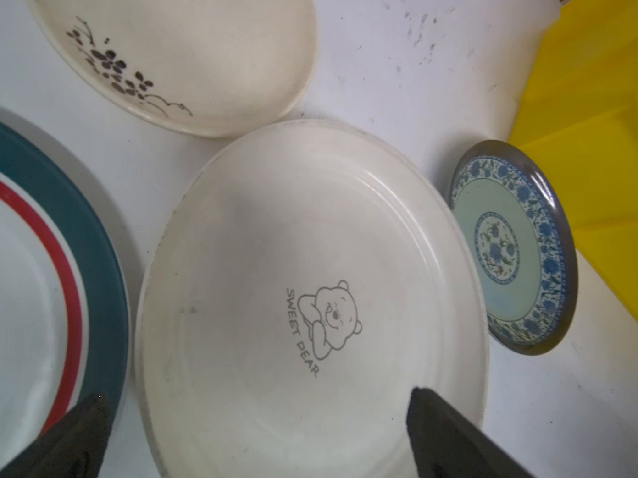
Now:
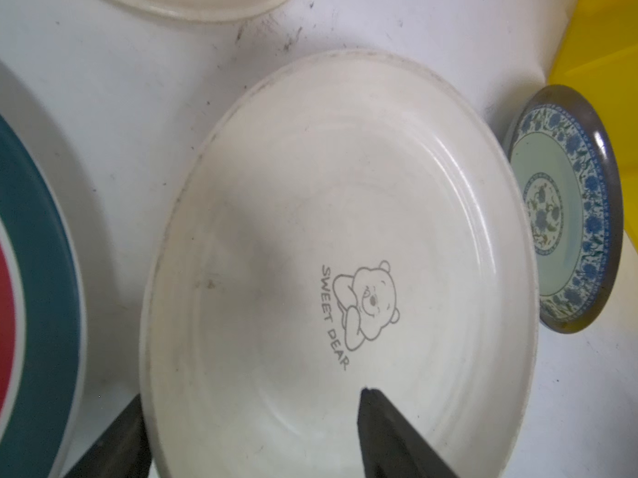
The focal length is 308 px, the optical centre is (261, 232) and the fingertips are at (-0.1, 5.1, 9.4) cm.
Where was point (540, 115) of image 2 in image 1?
[488, 165]
